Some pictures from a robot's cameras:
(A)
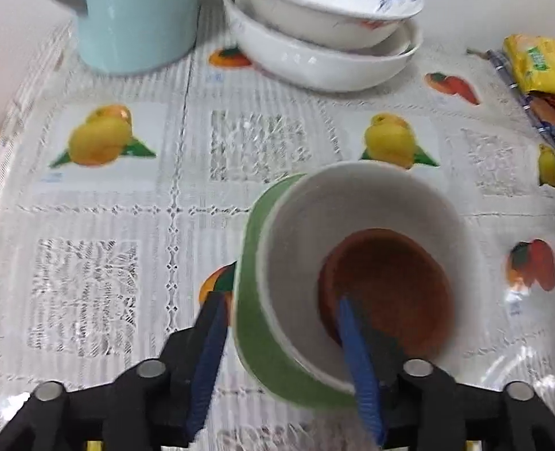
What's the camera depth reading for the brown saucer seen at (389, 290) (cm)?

17.5 cm

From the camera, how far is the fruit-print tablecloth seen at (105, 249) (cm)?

21.2 cm

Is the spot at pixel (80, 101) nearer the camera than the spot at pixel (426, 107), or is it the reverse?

the spot at pixel (80, 101)

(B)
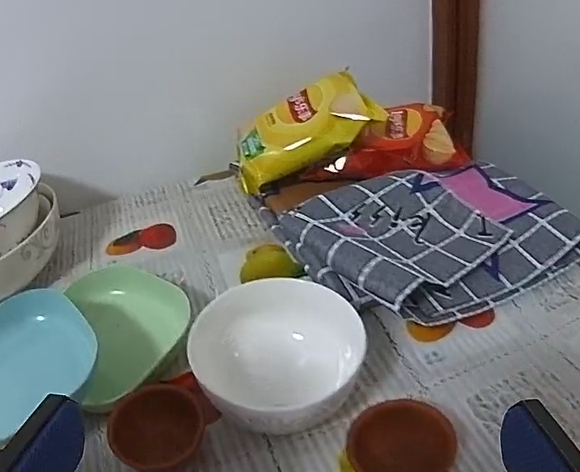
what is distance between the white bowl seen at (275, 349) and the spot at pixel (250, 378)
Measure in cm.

3.0 cm

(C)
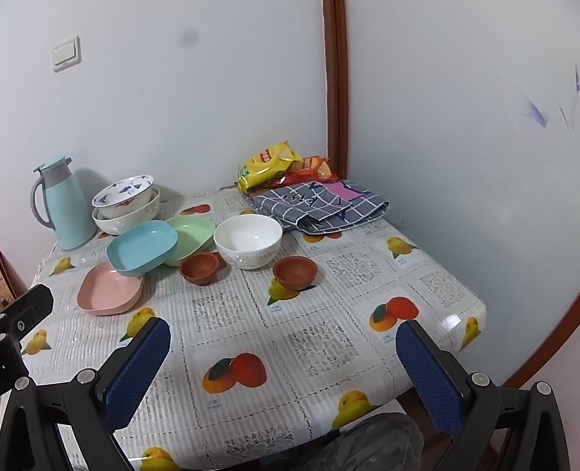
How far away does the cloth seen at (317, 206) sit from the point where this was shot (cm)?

59.3 cm

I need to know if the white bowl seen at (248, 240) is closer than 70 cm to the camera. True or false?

true

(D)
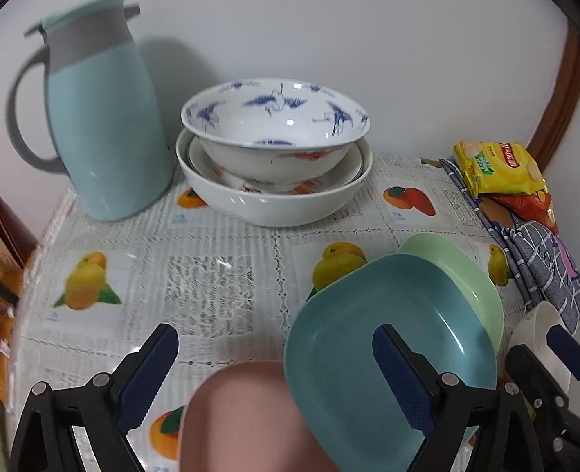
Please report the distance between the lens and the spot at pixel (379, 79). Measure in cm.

29.9 cm

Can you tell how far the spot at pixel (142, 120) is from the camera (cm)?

19.3 cm

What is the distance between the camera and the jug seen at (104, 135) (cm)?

16.6 cm

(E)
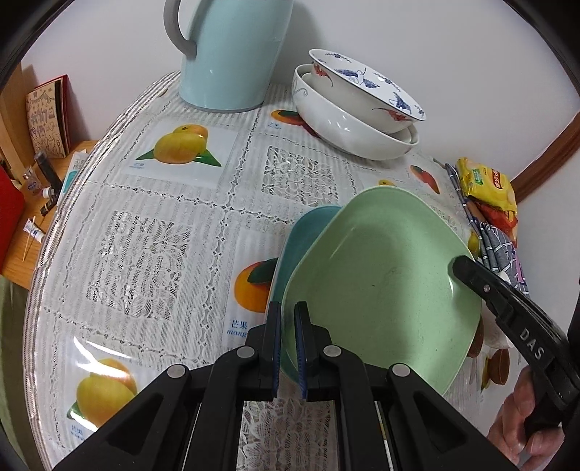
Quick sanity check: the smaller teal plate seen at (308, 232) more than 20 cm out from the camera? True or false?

false

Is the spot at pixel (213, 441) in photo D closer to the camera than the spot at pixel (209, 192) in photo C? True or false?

true

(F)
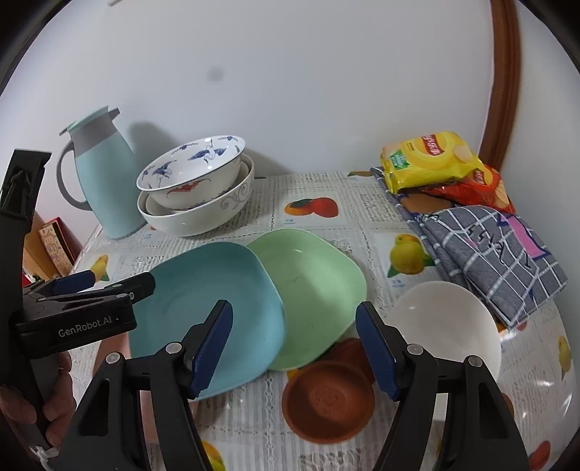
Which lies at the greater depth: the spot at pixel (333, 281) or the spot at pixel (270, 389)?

the spot at pixel (333, 281)

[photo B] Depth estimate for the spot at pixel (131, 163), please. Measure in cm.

62.8 cm

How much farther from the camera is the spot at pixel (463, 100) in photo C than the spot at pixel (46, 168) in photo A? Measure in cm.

17.4 cm

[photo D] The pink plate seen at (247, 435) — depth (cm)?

12.6 cm

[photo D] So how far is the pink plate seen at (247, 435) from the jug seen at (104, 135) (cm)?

26.6 cm

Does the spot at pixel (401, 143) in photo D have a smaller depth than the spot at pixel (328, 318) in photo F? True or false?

false

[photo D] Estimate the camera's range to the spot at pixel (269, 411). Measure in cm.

13.7 cm

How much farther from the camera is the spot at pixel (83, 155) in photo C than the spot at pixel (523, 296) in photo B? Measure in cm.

14.6 cm

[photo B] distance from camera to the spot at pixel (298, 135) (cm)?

55.0 cm

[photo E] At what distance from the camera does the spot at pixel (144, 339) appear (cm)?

11.9 cm

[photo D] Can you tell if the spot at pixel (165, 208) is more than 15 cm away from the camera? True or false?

true

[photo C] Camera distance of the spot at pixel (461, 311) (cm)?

36.0 cm

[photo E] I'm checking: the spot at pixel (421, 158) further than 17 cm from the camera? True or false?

true

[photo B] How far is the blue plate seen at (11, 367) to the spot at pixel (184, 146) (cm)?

38.3 cm

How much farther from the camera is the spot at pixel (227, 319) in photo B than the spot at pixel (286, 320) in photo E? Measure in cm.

25.1 cm

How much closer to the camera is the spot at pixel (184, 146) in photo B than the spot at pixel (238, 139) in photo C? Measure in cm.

11.0 cm

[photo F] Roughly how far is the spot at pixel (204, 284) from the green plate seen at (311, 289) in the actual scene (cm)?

11.3 cm

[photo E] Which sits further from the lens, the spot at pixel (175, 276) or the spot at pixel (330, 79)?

the spot at pixel (330, 79)

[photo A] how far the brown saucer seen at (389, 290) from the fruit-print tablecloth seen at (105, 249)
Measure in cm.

17.5 cm

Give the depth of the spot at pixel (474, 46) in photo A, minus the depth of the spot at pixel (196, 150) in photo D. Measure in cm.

22.9 cm

